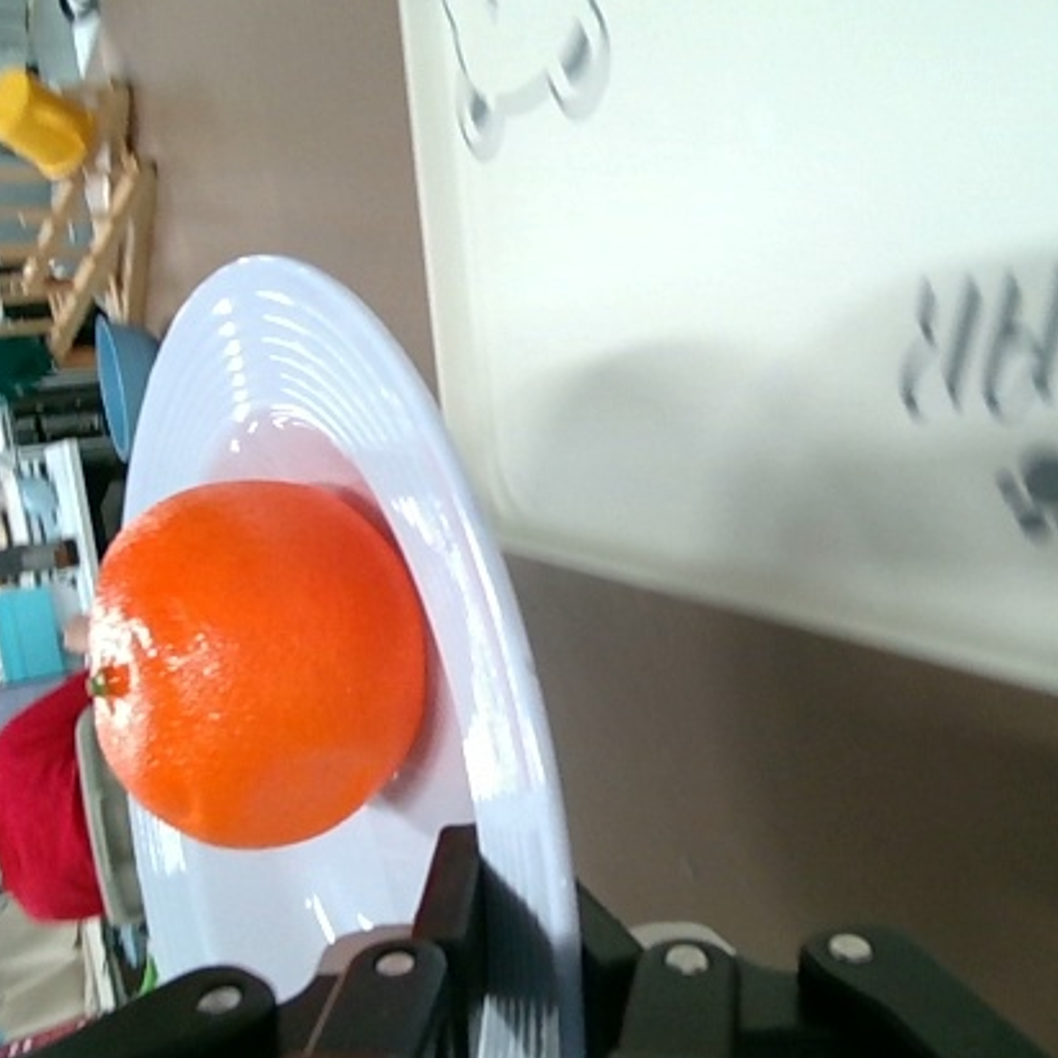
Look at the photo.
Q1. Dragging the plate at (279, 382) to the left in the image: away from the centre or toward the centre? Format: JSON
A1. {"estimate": "away from the centre"}

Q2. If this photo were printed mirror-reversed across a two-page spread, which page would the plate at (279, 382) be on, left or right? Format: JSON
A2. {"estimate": "right"}

